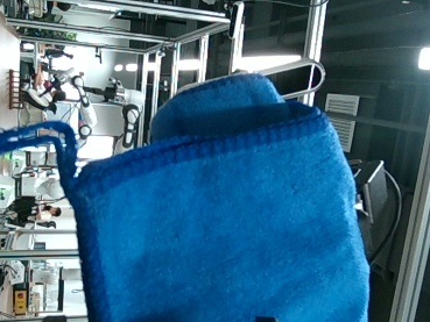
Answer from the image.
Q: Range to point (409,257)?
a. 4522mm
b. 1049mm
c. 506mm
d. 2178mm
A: b
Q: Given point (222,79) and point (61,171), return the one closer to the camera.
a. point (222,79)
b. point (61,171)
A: b
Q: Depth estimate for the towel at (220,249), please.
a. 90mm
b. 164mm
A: b
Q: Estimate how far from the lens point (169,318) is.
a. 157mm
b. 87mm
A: a
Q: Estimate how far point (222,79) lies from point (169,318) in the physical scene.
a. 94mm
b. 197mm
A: a
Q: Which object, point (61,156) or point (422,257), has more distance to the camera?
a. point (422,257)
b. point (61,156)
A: a
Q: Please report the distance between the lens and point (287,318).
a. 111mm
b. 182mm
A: b
